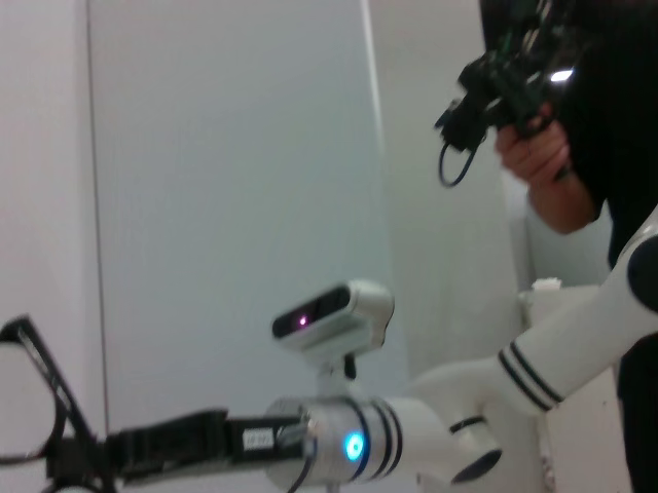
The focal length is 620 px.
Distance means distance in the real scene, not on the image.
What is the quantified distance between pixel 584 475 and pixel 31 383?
4.976 feet

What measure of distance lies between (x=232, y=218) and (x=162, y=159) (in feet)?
0.407

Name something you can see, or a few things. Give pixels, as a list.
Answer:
- glasses (31, 396)
- person (535, 155)

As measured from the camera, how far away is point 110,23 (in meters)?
0.861

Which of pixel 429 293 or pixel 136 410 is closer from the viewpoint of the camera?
pixel 136 410

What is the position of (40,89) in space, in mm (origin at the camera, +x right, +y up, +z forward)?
(-338, 193, 761)

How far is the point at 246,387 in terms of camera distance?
0.793m

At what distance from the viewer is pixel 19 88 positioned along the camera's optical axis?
720mm

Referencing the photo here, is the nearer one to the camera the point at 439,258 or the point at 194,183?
the point at 194,183

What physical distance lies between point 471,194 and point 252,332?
4.028ft

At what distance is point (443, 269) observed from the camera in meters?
1.844

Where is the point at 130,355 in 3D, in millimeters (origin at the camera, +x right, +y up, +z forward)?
(-248, -137, 812)

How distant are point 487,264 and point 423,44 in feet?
2.307

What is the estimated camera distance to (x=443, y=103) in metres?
1.906

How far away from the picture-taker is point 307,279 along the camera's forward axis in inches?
30.97

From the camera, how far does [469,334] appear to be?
1.813 meters

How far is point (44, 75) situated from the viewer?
0.774 meters

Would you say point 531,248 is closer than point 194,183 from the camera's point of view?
No
